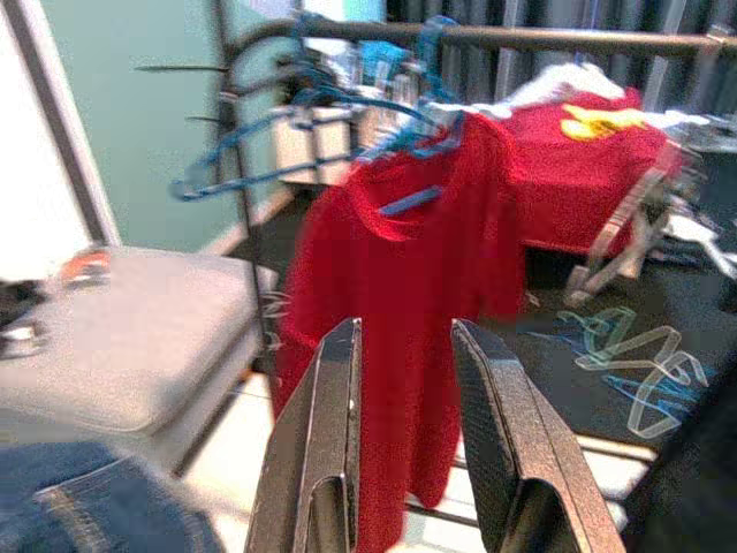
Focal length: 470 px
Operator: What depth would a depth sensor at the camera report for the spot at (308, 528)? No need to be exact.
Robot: 0.06m
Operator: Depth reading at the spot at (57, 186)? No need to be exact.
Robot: 1.15m
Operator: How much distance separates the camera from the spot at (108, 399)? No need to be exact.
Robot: 0.81m
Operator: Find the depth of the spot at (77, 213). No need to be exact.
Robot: 1.22m
